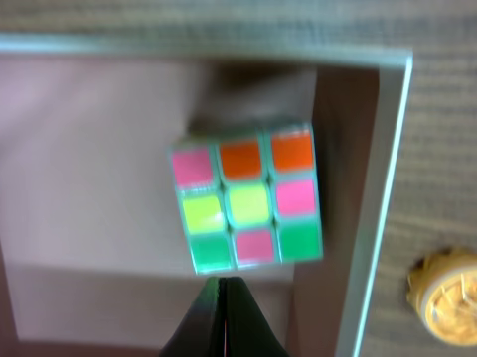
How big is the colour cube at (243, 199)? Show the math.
Actual size ≈ 5.6 cm
Opposite edges: (179, 207), (317, 190)
Apparent size = √((317 - 179)² + (207 - 190)²) = 139 px
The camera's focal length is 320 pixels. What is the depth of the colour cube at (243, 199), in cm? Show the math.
Depth = focal length · actual size / apparent size = 320 · 5.6 / 139 = 12.9 cm
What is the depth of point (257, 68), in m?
0.168
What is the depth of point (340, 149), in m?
0.125
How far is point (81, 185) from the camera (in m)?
0.191
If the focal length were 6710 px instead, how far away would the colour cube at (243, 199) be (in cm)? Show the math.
Depth = focal length · actual size / apparent size = 6710 · 5.6 / 139 = 270.3 cm
